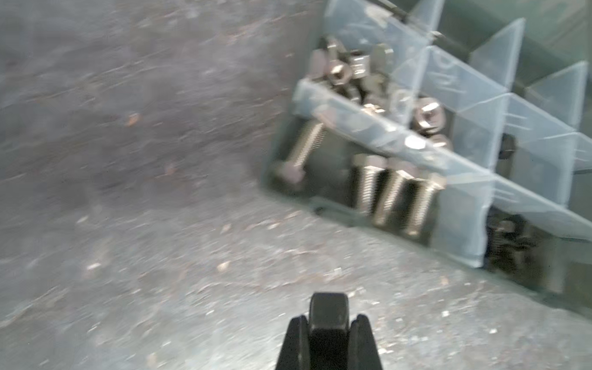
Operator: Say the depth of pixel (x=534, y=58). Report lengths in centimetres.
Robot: Its depth is about 23 centimeters.
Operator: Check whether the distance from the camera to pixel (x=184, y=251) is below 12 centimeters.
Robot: no
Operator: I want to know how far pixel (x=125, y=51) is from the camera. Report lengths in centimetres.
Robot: It's roughly 21 centimeters from the lens.
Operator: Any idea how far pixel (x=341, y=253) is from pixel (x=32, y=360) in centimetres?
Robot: Roughly 20 centimeters in a straight line.
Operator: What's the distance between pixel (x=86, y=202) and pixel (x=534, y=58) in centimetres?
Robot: Roughly 37 centimeters.
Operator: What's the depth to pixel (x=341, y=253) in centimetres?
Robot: Pixel (x=341, y=253) sits about 23 centimeters away.
